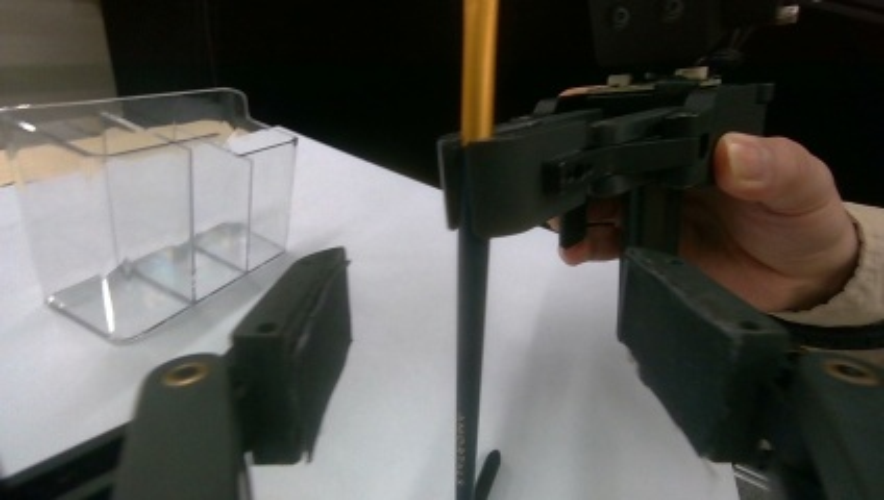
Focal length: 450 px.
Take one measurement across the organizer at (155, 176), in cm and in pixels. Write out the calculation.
Real size ≈ 12.2 cm
Opposite edges: (144, 96), (163, 320)
Size in the image = √((163 − 144)² + (320 − 96)²) = 225 px
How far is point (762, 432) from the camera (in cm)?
6.8
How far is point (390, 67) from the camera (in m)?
0.87
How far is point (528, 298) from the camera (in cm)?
36.2
